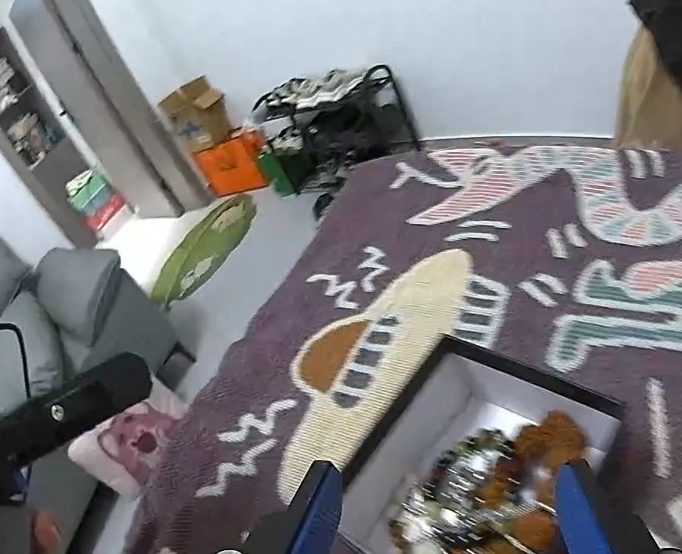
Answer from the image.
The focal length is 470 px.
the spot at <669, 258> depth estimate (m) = 0.27
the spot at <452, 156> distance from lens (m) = 0.44
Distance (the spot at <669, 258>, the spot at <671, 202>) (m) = 0.06
